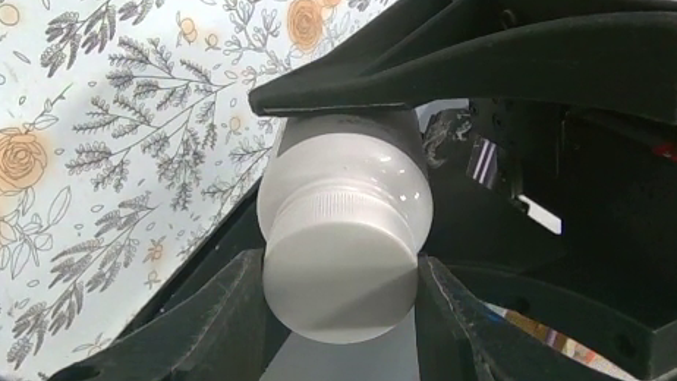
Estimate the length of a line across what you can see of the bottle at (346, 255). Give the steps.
True size ≈ 6.4 cm
Opposite edges: (341, 115), (350, 342)
Size in pixels = √((350 - 341)² + (342 - 115)²) = 227 px
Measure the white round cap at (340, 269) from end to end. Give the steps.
True size ≈ 4.0 cm
Opposite edges: (340, 189), (340, 343)
Size in pixels = 343 - 189 = 154 px
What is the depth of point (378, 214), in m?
0.135
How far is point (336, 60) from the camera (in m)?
0.179
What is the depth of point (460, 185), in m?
0.216
